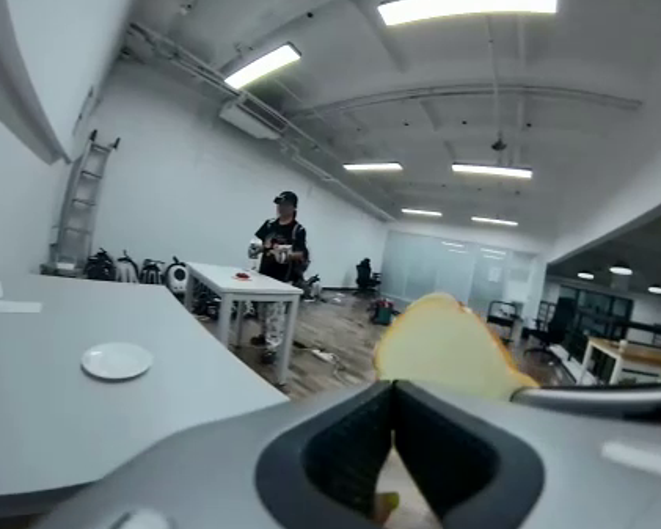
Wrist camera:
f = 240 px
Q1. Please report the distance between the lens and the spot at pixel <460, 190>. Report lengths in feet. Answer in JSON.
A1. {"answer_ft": 17.8}

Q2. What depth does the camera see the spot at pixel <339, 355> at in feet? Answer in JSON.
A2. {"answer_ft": 8.2}

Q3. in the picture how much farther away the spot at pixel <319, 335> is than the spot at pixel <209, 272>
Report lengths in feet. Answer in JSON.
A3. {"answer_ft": 4.5}

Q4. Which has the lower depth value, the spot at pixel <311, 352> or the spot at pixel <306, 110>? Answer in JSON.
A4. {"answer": "spot at pixel <311, 352>"}

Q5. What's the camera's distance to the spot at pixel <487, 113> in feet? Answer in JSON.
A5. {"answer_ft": 8.9}

